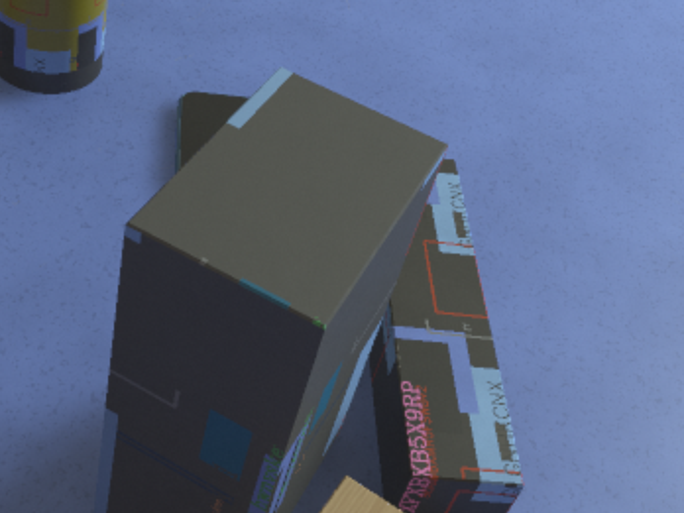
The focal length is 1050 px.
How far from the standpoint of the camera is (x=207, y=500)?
0.36 m

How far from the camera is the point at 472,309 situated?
1.593 feet

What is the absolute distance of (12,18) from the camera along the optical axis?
1.805 ft

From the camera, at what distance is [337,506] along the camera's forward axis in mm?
373

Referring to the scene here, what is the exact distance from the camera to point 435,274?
49.6 cm
